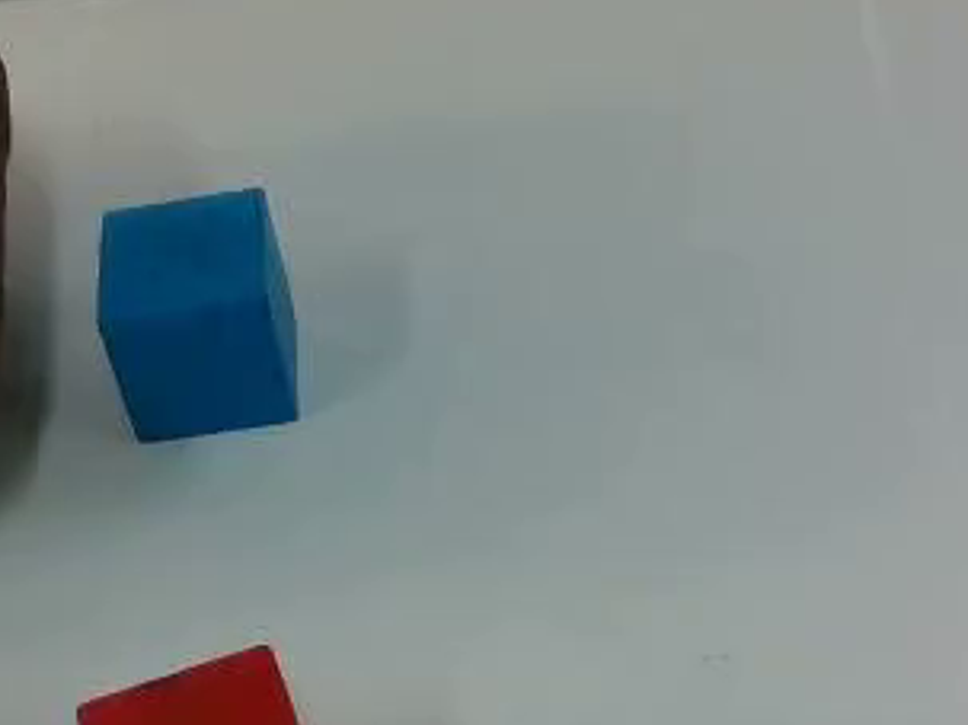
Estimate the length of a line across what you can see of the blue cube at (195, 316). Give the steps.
Real size ≈ 6.7 cm
Edge pixels: (176, 202), (215, 432)
Size in the image = √((215 - 176)² + (432 - 202)²) = 233 px
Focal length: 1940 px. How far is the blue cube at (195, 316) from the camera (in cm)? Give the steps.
Depth = focal length × real size / size in the image = 1940 × 6.7 / 233 = 55.8 cm
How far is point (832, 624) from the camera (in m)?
0.494
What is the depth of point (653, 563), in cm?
51.7
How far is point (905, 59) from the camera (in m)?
0.638
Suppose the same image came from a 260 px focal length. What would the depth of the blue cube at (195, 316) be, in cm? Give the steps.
Depth = focal length × real size / size in the image = 260 × 6.7 / 233 = 7.5 cm
